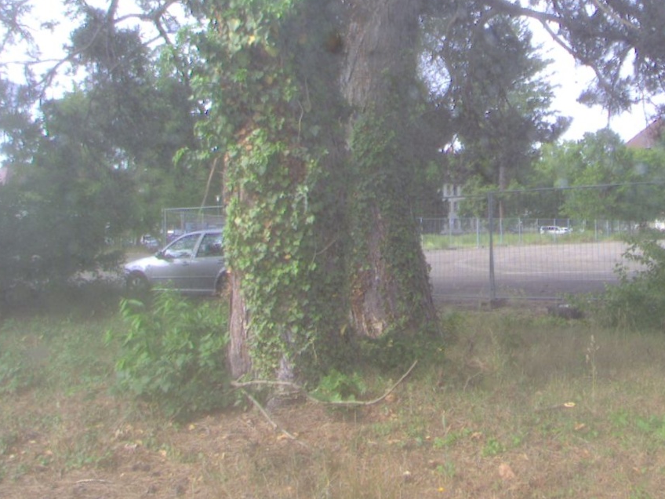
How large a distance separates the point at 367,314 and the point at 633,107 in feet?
24.9

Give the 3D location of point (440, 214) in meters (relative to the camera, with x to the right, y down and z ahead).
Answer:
(2.06, -0.63, 14.39)

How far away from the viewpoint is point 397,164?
23.5ft

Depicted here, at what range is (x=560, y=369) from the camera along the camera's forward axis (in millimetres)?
6089

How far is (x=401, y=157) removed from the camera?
7.25m

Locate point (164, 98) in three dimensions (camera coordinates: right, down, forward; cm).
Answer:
(-250, -219, 1196)

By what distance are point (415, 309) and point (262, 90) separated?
287cm

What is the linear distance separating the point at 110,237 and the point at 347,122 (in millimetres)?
9657

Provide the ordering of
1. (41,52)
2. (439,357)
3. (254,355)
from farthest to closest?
(41,52), (439,357), (254,355)

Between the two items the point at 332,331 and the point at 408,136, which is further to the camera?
the point at 408,136

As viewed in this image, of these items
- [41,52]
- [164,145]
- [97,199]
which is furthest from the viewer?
[97,199]

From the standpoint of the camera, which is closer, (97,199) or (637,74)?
(637,74)

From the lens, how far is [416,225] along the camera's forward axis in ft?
23.5

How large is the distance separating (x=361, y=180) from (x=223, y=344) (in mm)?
1441

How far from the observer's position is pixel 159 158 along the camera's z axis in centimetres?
1251

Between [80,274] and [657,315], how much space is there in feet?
29.0

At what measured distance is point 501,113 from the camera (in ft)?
44.5

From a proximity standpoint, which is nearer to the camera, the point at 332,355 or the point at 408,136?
the point at 332,355

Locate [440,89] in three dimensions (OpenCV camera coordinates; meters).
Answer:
(1.66, -2.35, 11.65)

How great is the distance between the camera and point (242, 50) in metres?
4.70

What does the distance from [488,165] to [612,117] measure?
270cm

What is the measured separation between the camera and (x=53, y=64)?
1117cm

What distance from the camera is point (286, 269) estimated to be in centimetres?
478
